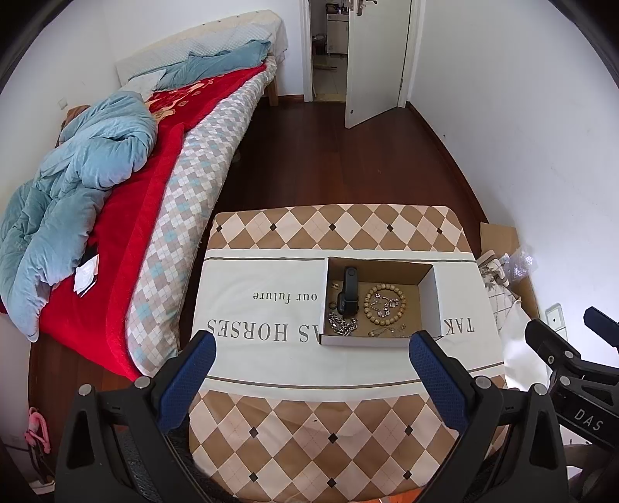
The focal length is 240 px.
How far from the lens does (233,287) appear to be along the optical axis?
412 mm

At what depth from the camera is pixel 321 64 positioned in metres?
2.602

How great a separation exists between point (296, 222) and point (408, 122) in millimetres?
1758

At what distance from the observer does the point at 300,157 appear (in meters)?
1.319

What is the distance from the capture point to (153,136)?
0.533 m

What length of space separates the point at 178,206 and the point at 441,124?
166.9cm

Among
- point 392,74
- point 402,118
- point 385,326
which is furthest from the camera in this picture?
point 402,118

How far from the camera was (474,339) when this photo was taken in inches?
13.59

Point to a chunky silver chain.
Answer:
[342, 324]

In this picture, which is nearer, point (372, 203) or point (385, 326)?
point (385, 326)

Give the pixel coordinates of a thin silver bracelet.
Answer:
(383, 306)

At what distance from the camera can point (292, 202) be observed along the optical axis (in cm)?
112.5

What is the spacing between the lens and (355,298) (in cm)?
35.0

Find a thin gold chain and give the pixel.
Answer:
[387,331]

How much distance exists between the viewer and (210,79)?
42.61 inches

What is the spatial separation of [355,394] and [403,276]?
0.209 metres

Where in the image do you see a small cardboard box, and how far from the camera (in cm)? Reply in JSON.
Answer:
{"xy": [430, 302], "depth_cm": 34.1}

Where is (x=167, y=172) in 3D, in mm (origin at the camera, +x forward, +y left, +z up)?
(532, 396, 247)

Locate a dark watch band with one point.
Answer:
[348, 296]

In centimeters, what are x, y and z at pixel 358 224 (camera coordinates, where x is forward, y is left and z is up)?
(47.7, -9.7, 7.7)

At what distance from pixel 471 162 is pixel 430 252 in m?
1.036

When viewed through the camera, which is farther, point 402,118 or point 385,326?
point 402,118
